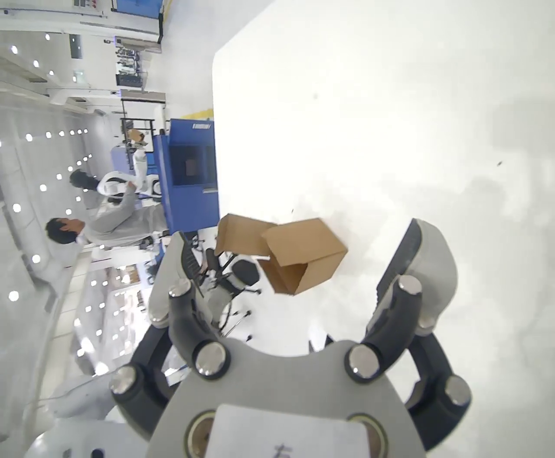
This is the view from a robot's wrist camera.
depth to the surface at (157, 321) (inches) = 3
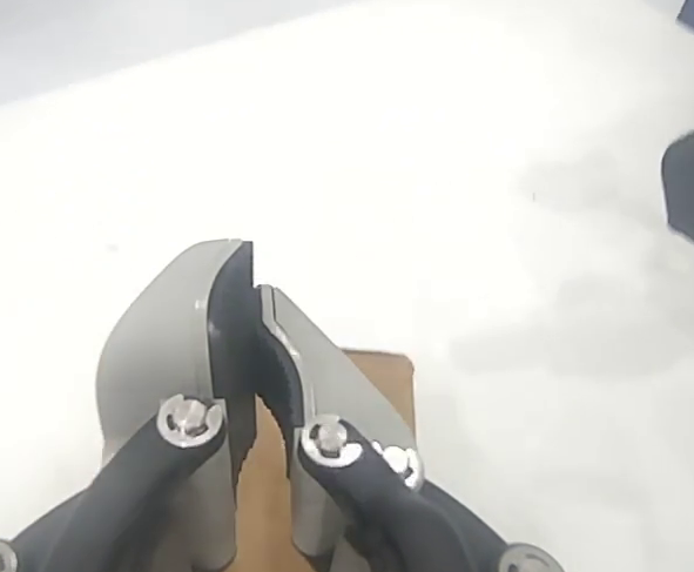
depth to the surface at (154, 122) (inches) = 15
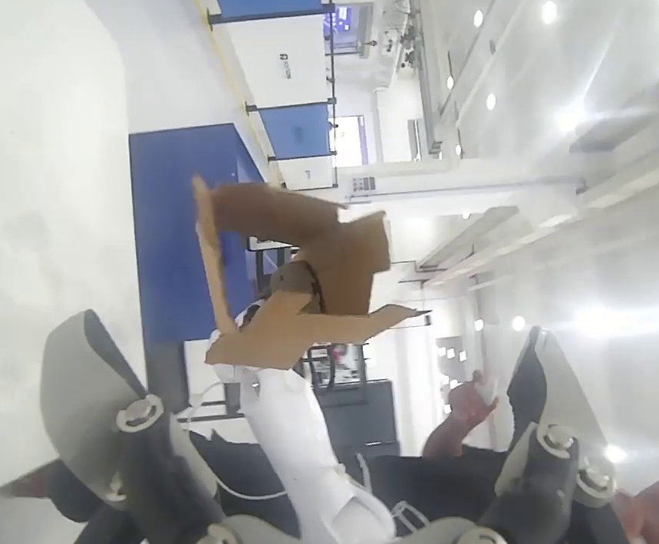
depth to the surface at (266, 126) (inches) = 204
